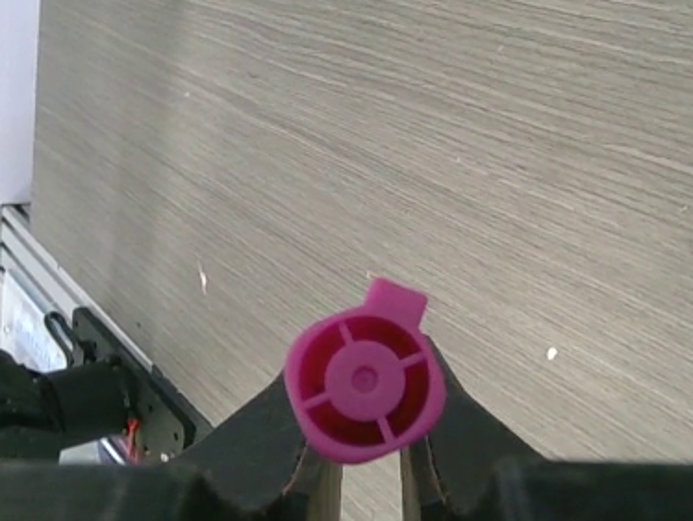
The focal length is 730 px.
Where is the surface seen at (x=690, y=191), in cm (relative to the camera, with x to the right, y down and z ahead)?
(12.3, -2.5, 25.3)

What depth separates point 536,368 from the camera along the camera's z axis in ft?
1.02

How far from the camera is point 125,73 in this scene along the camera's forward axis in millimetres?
561

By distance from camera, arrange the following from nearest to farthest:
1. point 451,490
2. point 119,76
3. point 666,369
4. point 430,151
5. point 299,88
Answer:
point 451,490, point 666,369, point 430,151, point 299,88, point 119,76

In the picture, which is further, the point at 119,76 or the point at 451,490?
the point at 119,76

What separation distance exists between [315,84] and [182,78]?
0.14 metres

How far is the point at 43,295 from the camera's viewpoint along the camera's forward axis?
737 mm

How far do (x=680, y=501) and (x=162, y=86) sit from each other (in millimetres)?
526

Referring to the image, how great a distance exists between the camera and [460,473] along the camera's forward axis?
0.07m

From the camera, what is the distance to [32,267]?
0.75m

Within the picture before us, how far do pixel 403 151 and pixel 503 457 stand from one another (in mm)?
285

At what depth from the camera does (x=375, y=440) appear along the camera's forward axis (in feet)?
0.28

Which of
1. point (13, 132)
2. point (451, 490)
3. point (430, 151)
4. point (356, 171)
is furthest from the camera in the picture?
point (13, 132)

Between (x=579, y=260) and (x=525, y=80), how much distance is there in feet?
0.26

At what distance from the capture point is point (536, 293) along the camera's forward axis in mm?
307

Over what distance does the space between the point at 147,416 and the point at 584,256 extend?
40.1 cm

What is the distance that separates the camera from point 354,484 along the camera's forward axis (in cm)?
41.3

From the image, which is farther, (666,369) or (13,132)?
(13,132)

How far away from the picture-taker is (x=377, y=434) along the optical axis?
8.5 cm

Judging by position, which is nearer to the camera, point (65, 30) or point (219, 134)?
point (219, 134)

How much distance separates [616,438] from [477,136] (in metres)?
0.14

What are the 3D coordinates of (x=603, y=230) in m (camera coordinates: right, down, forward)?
(0.101, -0.012, 0.280)

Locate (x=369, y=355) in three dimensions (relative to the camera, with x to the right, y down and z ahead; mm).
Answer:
(3, 11, 85)
